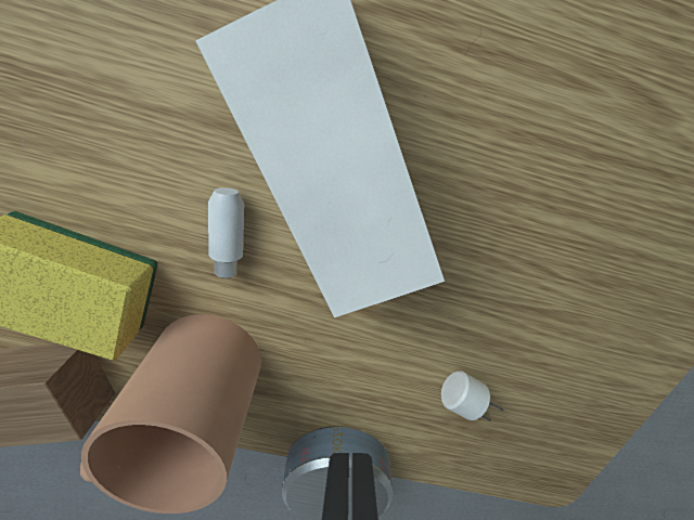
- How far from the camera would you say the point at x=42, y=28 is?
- 189 mm.
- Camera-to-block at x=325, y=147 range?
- 155 mm.
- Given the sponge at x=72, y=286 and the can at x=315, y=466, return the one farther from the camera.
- The can.
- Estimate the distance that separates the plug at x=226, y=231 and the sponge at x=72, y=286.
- 88 mm.
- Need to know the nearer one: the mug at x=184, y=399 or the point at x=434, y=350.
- The mug at x=184, y=399.
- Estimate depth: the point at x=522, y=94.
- 200 mm.
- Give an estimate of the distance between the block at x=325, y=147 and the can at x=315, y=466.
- 230 mm.
